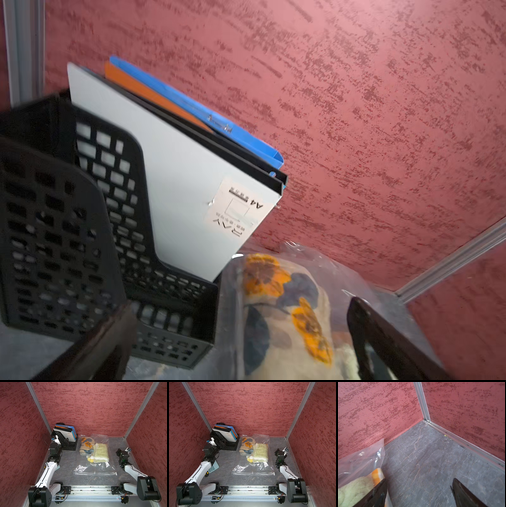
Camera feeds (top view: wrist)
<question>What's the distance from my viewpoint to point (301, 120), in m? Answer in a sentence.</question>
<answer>In camera coordinates, point (301, 120) has a depth of 0.440m.</answer>
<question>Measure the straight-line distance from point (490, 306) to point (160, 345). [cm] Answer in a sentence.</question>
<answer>Measured in 3D, the distance from point (490, 306) to point (160, 345) is 91.1cm.</answer>
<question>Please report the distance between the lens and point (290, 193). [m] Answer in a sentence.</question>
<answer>Point (290, 193) lies at roughly 0.545m from the camera.</answer>
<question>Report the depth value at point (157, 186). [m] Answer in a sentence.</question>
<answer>Point (157, 186) lies at roughly 0.246m from the camera.</answer>
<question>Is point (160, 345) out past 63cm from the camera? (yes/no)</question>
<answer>No.</answer>
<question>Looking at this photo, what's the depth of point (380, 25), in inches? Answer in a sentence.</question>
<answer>From the lens, point (380, 25) is about 14.3in away.</answer>
